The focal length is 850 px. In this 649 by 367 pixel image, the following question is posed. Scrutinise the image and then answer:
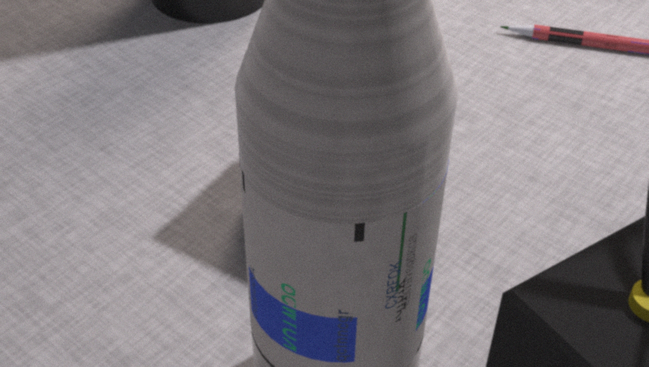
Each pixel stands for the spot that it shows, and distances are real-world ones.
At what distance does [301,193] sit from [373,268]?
33 mm

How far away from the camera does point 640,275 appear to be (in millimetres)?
289

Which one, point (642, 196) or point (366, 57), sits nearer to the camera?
point (366, 57)

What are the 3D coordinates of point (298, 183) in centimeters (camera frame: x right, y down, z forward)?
(-0.7, 0.0, 21.6)

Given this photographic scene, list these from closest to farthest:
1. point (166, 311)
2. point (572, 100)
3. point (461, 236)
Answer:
point (166, 311), point (461, 236), point (572, 100)

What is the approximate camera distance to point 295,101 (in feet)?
0.673

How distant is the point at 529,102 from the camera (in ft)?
1.504

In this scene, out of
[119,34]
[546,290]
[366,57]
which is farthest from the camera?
[119,34]

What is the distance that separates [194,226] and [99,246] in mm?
42

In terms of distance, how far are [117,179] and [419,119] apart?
0.765 ft

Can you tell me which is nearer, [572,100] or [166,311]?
[166,311]

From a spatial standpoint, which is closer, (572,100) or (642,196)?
(642,196)

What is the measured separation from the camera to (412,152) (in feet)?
0.696

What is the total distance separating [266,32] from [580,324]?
14.2cm

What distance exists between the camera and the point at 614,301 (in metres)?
0.280

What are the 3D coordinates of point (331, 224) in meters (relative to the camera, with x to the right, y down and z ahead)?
(0.002, 0.011, 0.222)

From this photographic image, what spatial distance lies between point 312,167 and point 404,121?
0.083 feet

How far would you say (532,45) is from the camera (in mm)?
501

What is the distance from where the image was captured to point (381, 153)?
208mm

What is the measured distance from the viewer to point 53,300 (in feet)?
1.150

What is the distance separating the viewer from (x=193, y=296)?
35.3 centimetres

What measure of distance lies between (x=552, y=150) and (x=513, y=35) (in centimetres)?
10.8

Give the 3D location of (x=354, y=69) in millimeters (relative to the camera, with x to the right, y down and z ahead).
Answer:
(7, -27, 199)
